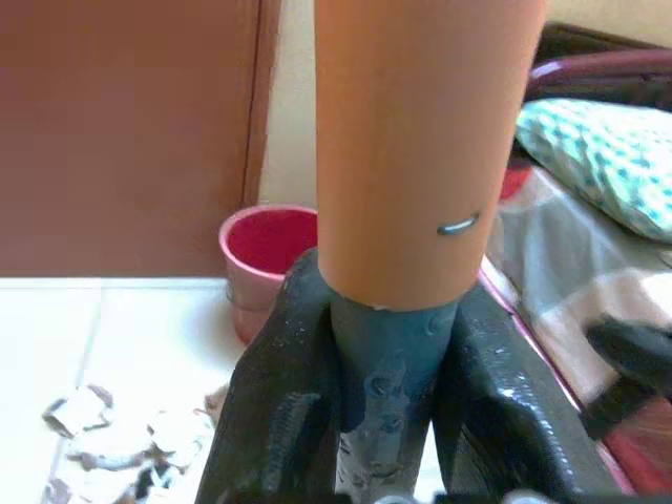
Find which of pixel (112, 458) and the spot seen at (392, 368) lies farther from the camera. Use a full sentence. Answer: Depth comparison of pixel (112, 458) and the spot seen at (392, 368): the farther is pixel (112, 458).
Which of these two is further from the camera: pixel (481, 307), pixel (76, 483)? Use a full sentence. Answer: Comparing how far pixel (481, 307) and pixel (76, 483) are from the camera, the farther is pixel (76, 483).
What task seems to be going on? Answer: The gripper seems to be picking up litter from the floor, perhaps to put it in the bin.
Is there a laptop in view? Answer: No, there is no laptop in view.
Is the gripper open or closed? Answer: The gripper's black fingers are closed around a grey and orange cylindrical object.
